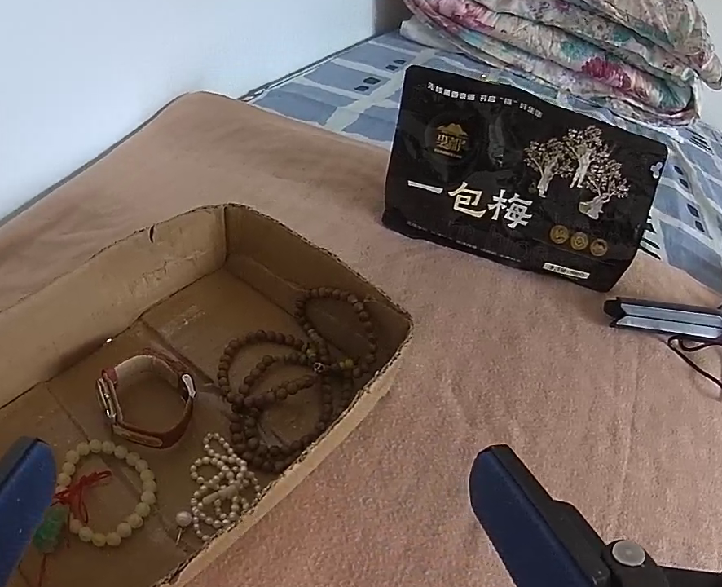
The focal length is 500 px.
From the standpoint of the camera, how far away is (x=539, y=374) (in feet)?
1.169

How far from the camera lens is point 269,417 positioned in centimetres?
28.2

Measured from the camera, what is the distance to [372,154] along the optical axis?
535mm

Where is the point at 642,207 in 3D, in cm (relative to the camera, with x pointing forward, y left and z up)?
(38.5, -25.0, 7.2)

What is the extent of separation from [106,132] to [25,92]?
0.395ft

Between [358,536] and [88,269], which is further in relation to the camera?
[88,269]

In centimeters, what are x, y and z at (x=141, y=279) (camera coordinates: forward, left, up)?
(31.1, 14.5, 1.0)

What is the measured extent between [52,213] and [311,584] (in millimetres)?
377

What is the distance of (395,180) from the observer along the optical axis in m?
0.419

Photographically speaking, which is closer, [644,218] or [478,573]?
[478,573]

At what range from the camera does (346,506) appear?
0.260m

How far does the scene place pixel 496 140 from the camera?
1.284 ft

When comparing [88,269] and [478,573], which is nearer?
[478,573]

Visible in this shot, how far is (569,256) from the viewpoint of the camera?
420mm

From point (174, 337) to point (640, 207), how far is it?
1.276 feet

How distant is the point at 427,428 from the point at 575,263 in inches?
8.68

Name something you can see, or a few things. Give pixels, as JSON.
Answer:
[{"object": "pendant", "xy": [49, 530]}, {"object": "small pearl strand", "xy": [220, 489]}]

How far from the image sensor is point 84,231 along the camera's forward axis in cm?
38.0
